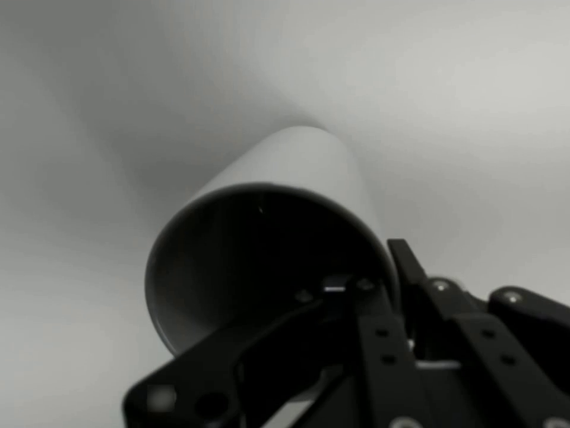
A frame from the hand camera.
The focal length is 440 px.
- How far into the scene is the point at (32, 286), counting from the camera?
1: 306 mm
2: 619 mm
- 1
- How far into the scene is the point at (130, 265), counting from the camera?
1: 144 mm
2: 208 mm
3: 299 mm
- 3
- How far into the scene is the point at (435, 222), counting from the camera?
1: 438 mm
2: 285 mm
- 2
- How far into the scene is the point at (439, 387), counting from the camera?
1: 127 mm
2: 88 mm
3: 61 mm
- 2
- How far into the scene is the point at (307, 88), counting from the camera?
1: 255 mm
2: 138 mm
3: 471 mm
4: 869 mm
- 1
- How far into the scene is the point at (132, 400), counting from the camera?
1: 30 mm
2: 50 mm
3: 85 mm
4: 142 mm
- 3
